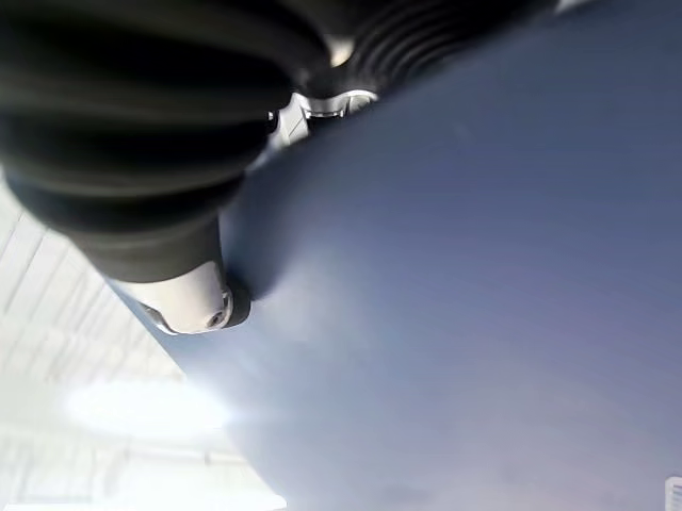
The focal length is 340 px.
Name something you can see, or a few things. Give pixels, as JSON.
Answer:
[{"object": "blue cover", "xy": [480, 277]}]

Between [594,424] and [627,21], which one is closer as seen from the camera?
[627,21]

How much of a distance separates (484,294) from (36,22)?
0.11 m

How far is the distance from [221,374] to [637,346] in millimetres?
172

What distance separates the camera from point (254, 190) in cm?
10.4

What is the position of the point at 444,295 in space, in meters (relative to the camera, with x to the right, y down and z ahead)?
(0.038, 0.007, 0.105)

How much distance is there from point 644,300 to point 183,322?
12.7 cm

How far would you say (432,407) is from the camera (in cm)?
14.1

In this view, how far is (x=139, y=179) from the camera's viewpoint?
0.05 metres

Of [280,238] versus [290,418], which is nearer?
[280,238]

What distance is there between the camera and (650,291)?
76 mm

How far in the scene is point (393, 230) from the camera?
0.322 ft

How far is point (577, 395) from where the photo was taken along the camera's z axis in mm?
104

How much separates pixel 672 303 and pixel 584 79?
0.05 meters

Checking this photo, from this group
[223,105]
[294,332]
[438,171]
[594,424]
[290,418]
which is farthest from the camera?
[290,418]

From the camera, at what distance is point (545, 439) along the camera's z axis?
0.399ft

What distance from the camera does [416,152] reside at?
83mm

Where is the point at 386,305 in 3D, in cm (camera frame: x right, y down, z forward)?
(2.2, 1.1, 11.8)
